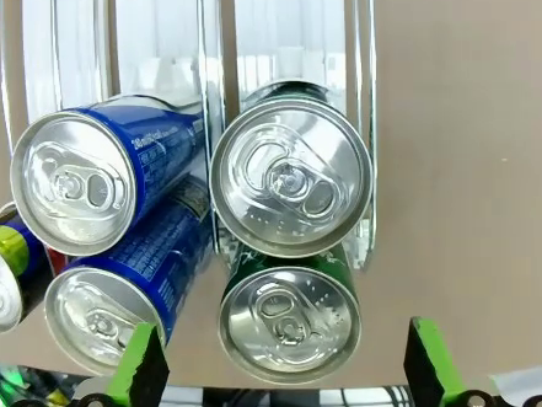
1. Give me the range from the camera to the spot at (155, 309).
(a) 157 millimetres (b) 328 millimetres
(a) 157 millimetres
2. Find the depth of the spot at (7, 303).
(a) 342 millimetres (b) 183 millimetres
(b) 183 millimetres
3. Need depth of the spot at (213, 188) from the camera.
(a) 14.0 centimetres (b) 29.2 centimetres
(a) 14.0 centimetres
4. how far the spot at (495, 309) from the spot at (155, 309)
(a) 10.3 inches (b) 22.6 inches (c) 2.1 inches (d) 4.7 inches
(a) 10.3 inches
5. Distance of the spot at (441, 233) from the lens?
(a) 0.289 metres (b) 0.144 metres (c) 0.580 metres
(a) 0.289 metres
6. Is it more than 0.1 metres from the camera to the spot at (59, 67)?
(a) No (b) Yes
(b) Yes
